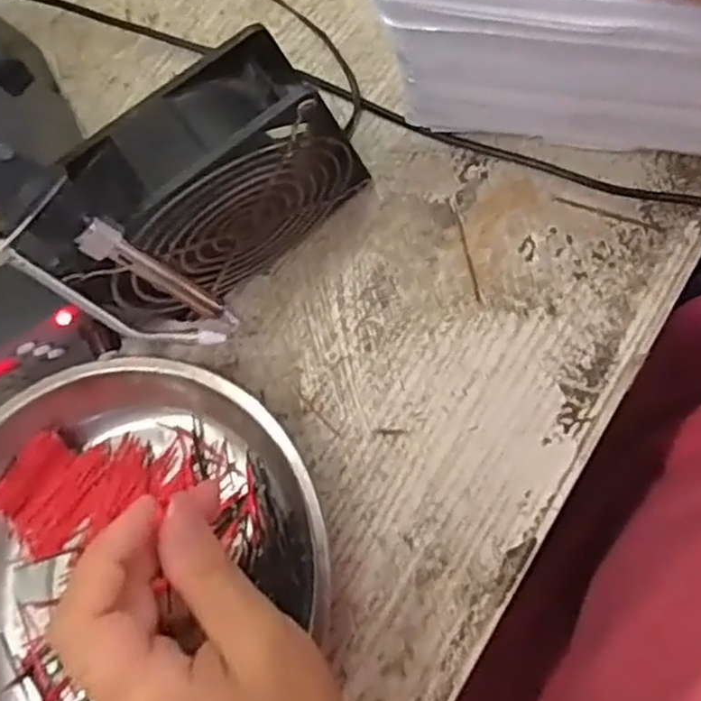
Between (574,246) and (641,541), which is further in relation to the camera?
(641,541)

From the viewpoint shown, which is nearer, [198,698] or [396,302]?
[198,698]

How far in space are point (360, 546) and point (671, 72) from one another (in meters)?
0.258

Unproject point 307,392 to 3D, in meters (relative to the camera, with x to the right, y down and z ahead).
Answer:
(-0.019, 0.016, 0.376)

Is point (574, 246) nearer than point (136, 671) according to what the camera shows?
No

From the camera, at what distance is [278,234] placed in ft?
1.156

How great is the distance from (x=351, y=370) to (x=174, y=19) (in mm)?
231

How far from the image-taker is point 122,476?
0.387m

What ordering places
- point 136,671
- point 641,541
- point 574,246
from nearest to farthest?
point 136,671 < point 574,246 < point 641,541

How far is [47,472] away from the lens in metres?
0.386

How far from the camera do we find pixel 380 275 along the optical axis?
1.218ft

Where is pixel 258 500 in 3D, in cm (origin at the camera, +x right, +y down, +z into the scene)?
(-4.0, 6.4, 37.5)

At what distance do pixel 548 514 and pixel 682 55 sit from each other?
0.217 meters

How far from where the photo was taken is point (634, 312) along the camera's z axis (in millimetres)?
342

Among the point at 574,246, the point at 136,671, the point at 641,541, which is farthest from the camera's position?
the point at 641,541

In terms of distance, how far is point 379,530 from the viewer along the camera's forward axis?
0.365 metres

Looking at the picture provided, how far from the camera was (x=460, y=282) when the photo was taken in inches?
14.25

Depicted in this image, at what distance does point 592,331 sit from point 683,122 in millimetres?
113

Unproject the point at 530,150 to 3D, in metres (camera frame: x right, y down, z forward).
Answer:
(0.097, -0.108, 0.358)

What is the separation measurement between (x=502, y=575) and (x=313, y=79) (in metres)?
0.272

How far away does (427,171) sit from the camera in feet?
1.214

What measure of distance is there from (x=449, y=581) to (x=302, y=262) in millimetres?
169

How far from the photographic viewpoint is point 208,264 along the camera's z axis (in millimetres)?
333
